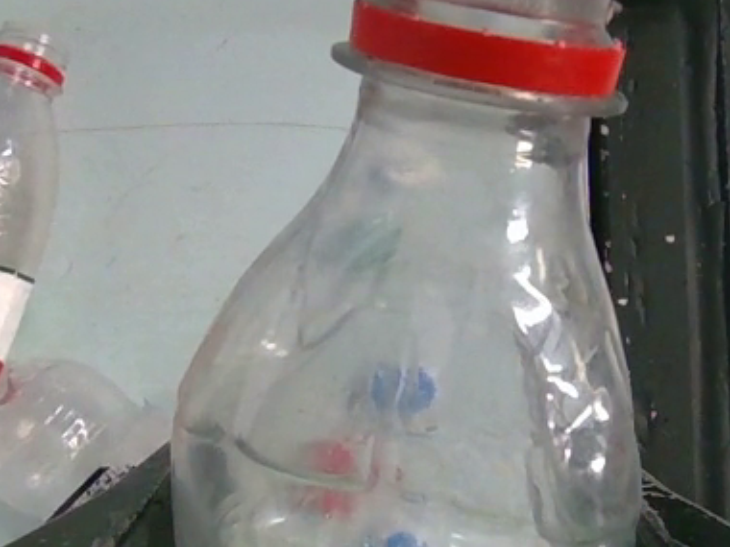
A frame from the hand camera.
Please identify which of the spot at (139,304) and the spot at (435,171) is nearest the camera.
The spot at (435,171).
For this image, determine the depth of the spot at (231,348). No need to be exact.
~4 inches.
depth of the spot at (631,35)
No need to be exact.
~16 inches.
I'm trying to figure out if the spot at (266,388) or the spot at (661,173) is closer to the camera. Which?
The spot at (266,388).
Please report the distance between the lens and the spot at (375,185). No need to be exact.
~4 inches.
